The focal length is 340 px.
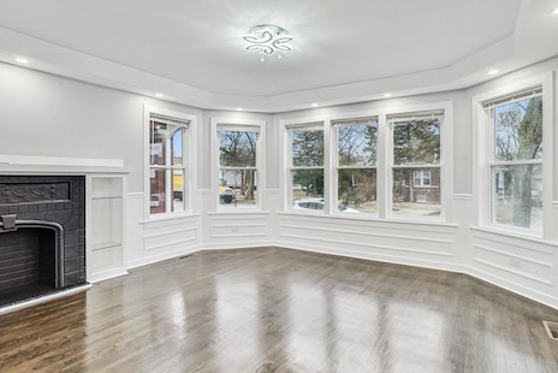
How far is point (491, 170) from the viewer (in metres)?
4.28

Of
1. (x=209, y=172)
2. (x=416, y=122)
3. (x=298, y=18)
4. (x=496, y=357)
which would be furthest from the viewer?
(x=209, y=172)

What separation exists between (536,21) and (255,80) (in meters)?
3.42

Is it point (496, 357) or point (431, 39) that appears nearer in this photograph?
point (496, 357)

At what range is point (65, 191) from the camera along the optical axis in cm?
405

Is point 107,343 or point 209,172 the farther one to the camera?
point 209,172

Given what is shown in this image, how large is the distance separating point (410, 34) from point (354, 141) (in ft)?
7.88

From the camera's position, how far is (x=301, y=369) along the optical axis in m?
2.34

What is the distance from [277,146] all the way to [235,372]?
4.40 m

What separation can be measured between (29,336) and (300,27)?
3508 mm

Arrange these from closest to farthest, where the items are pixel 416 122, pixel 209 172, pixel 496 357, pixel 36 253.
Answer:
pixel 496 357 < pixel 36 253 < pixel 416 122 < pixel 209 172

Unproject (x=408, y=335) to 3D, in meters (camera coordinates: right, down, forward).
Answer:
(1.05, 1.20, 2.81)

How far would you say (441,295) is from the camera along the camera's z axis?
3707 millimetres

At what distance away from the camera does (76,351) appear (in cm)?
264

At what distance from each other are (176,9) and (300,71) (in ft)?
6.84

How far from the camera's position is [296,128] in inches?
243

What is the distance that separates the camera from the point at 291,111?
609 cm

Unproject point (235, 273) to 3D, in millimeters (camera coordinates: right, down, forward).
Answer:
(-566, 1132, 4570)

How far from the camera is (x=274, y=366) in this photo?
7.83 ft

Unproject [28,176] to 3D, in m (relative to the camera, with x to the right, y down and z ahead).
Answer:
(-2.61, -0.11, 3.69)

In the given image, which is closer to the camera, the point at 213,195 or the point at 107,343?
the point at 107,343

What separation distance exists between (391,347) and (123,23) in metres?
3.58

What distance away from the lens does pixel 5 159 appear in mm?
3776
